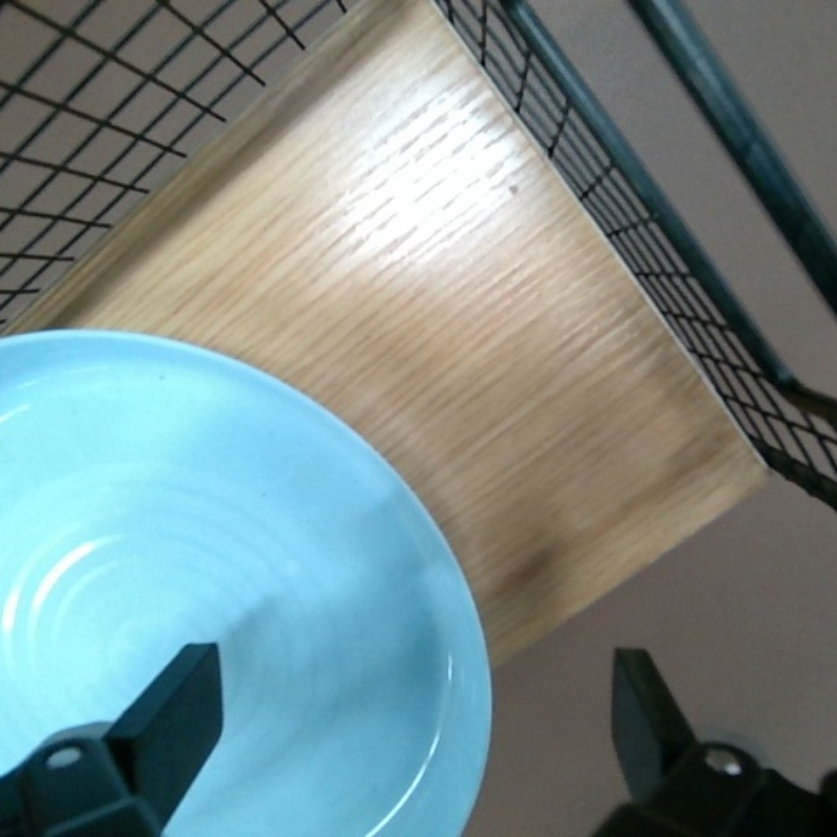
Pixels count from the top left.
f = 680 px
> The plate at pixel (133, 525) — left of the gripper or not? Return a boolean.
True
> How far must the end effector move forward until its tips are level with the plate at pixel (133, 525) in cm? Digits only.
1.4
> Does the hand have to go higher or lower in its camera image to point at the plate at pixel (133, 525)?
up
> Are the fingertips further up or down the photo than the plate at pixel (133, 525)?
Down
